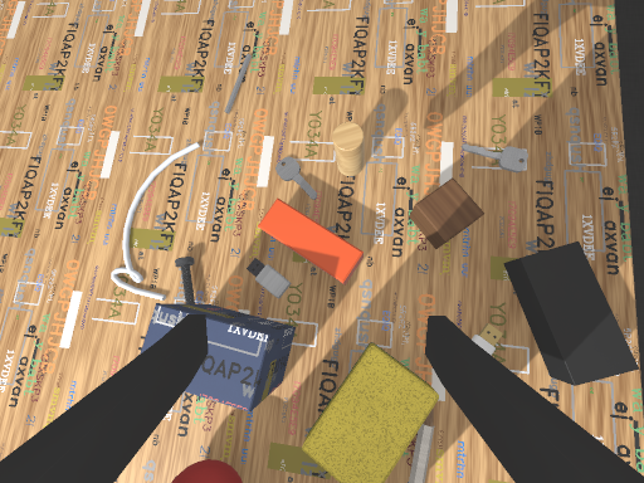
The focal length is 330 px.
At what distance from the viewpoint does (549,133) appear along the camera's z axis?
0.273 meters

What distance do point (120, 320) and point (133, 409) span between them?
0.244 metres

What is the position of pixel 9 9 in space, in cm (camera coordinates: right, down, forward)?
(-35.9, -26.7, 37.9)

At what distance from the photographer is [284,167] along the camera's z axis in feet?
0.961

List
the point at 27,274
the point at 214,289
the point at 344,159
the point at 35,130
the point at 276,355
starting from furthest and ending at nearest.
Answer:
the point at 35,130 → the point at 27,274 → the point at 214,289 → the point at 344,159 → the point at 276,355

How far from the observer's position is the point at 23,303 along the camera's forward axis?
30.3 centimetres

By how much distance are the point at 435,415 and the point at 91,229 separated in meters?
0.338

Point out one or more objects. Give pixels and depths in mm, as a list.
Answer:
- USB stick (268, 278): 271 mm
- box (233, 352): 194 mm
- sponge (370, 419): 223 mm
- block (312, 240): 250 mm
- cube (444, 213): 236 mm
- bolt (186, 277): 276 mm

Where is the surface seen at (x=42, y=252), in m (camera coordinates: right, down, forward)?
(-0.264, 0.010, 0.311)

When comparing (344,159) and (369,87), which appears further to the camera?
(369,87)

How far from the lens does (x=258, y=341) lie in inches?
7.60

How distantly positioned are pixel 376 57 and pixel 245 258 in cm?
22.1

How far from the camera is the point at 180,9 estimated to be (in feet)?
1.140

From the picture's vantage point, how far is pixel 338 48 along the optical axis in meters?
0.314

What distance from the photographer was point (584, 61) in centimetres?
28.1

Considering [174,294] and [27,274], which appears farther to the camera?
[27,274]

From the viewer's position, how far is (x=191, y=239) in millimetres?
294

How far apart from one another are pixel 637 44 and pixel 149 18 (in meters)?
1.449
